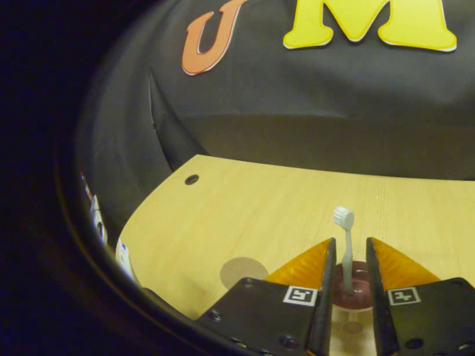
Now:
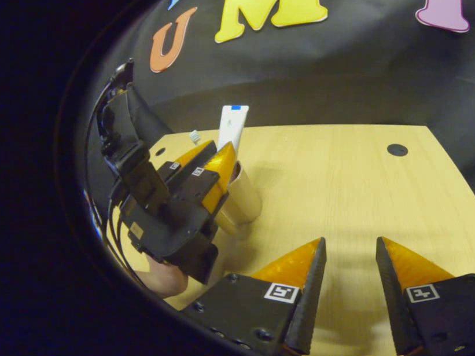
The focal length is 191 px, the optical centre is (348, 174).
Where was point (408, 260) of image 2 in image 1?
on the gripper
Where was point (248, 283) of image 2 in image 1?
on the gripper
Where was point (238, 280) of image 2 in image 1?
on the gripper
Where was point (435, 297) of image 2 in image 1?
on the gripper
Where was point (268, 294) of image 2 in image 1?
on the gripper
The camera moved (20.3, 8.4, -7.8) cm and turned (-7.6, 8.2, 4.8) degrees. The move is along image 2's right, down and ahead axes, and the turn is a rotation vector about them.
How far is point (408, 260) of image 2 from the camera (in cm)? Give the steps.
Match in image 1: it moves with the camera, so can't triangulate
Depth ~ 10.6 cm
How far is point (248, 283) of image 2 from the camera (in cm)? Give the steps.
Match in image 1: it moves with the camera, so can't triangulate
Depth ~ 6.7 cm
